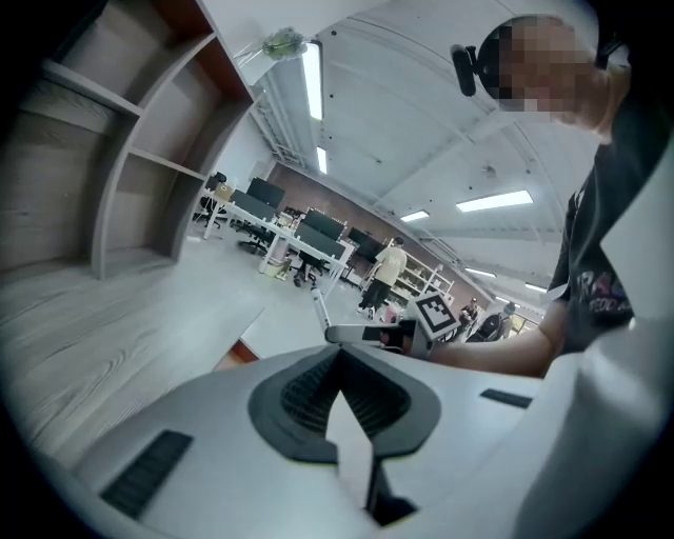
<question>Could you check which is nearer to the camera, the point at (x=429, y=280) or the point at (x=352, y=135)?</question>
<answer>the point at (x=352, y=135)</answer>
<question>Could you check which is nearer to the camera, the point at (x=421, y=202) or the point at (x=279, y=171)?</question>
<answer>the point at (x=421, y=202)</answer>
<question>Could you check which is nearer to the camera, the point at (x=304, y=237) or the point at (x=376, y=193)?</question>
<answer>the point at (x=304, y=237)</answer>
